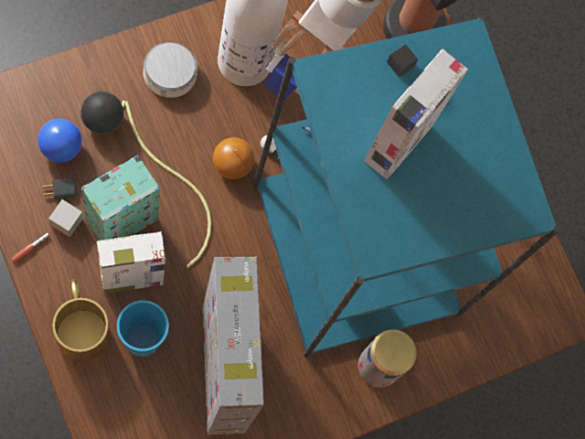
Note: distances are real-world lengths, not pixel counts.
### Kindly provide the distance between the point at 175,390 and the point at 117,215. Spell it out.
twenty-nine centimetres

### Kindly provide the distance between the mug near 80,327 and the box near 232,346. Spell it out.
thirty-seven centimetres

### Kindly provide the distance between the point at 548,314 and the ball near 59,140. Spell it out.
eighty-one centimetres

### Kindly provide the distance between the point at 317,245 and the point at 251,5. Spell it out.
thirty-six centimetres

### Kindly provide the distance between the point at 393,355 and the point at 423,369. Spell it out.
fourteen centimetres

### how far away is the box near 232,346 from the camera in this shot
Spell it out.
one hundred sixty centimetres

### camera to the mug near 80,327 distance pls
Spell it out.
one hundred eighty-seven centimetres

